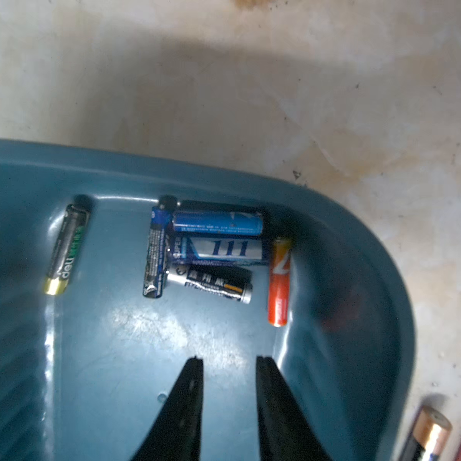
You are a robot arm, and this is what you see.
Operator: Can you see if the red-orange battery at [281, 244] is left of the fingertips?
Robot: No.
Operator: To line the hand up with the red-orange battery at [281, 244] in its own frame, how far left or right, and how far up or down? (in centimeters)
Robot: It's 2.5 centimeters right and 2.5 centimeters up.
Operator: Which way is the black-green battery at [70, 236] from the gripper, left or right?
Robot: The black-green battery at [70, 236]? left.
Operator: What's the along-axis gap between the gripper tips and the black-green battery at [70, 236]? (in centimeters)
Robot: Roughly 4.6 centimeters.
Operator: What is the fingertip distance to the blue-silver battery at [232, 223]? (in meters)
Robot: Roughly 0.059 meters.
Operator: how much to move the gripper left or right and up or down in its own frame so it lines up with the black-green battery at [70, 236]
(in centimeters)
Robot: Move 7.5 centimeters left and 2.9 centimeters up.
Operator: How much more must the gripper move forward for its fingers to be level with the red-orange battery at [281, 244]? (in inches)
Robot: 1.8 inches.
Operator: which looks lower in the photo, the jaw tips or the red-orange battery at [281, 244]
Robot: In the photo, the jaw tips appear lower than the red-orange battery at [281, 244].
